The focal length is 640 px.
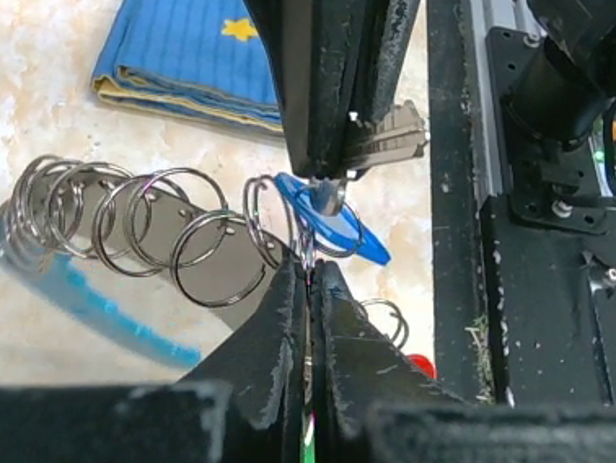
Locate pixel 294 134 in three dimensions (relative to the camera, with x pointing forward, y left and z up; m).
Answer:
(0.135, 0.003, 0.021)

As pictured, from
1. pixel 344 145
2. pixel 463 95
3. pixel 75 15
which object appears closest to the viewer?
pixel 344 145

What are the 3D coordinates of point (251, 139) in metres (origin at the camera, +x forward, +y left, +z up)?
(0.413, 0.037, 0.060)

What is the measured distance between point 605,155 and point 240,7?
291 millimetres

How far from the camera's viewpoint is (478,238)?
1.410 feet

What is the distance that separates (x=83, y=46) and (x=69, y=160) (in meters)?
0.118

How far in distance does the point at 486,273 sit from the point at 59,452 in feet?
1.308

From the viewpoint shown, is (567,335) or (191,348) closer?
(191,348)

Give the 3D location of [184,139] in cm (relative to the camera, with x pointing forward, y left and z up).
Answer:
(40.2, 7.8, 5.9)

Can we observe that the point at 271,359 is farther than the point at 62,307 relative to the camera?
No

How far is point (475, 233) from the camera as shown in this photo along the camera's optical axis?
0.432 m

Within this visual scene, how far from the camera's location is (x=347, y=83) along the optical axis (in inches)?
4.79

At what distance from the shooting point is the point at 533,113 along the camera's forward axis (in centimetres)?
44.3

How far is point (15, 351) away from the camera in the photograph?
311mm

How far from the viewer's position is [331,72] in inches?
4.69

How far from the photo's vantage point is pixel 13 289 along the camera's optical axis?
1.073 feet

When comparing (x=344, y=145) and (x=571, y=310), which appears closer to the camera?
(x=344, y=145)

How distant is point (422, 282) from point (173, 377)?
155 millimetres

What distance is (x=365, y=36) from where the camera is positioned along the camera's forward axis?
116 millimetres

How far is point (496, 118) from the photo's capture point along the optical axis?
0.468 meters

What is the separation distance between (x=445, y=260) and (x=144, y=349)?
0.652ft

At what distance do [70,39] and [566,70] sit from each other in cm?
33.1

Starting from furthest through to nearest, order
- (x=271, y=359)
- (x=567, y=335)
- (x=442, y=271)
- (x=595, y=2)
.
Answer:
(x=442, y=271)
(x=567, y=335)
(x=595, y=2)
(x=271, y=359)
